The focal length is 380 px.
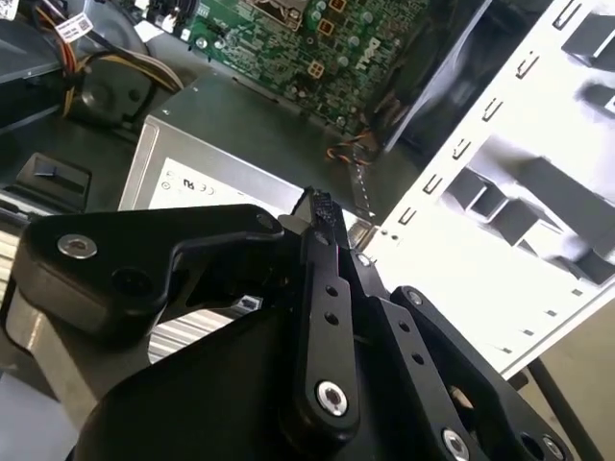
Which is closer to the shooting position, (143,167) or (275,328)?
(275,328)

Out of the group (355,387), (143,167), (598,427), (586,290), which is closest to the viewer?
(355,387)

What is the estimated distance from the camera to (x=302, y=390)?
0.202ft

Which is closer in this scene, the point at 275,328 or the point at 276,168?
the point at 275,328

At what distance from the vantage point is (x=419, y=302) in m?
0.113

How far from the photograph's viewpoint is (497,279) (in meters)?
0.449

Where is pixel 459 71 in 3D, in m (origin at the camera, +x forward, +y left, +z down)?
(0.186, -0.076, -0.078)

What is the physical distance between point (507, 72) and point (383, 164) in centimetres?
10.5

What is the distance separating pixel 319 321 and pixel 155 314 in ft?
0.106

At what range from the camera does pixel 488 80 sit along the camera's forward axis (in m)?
0.175

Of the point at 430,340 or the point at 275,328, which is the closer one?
the point at 275,328

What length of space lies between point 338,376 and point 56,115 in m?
0.345

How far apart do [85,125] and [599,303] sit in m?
0.611

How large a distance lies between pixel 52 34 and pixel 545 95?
41.2cm

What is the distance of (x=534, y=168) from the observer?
364 mm

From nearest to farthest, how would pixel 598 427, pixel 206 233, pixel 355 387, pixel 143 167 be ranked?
pixel 355 387 < pixel 206 233 < pixel 143 167 < pixel 598 427

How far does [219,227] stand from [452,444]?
0.068 metres

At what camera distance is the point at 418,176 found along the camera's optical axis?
0.655 ft

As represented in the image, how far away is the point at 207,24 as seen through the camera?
0.984 feet

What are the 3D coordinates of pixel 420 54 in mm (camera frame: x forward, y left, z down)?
(226, -68, -105)

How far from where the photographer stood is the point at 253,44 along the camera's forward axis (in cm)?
30.8

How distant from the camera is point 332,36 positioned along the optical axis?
11.98 inches

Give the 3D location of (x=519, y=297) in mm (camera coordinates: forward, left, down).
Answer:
(465, -263, 84)
